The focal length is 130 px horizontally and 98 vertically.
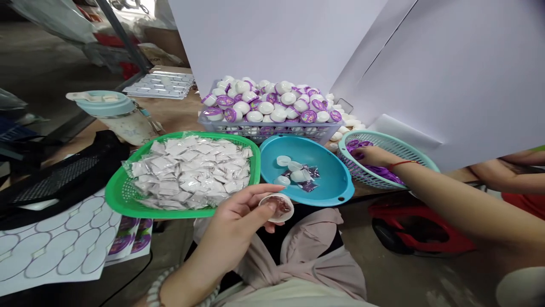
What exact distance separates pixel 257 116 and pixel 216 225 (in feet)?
1.053

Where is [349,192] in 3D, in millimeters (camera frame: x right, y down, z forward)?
(174, 108, 295)

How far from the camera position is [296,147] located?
43.6 centimetres

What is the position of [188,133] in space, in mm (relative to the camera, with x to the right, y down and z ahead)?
(-222, -78, 357)

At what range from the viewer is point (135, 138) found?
0.382m

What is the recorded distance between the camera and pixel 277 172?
0.413 meters

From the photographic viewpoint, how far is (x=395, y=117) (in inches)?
24.99

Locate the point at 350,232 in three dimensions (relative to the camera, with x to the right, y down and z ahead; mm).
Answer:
(618, 797, 1033)

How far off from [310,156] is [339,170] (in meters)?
0.103

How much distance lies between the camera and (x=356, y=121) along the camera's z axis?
65.9cm

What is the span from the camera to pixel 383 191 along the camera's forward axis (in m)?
0.422

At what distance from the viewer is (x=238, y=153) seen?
1.208 feet

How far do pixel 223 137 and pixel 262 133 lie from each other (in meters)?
0.117

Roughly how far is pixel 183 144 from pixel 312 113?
0.357m

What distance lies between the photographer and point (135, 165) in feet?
0.897

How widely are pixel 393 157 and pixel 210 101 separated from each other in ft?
1.803

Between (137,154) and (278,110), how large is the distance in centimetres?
34.8

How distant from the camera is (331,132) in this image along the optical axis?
1.452ft
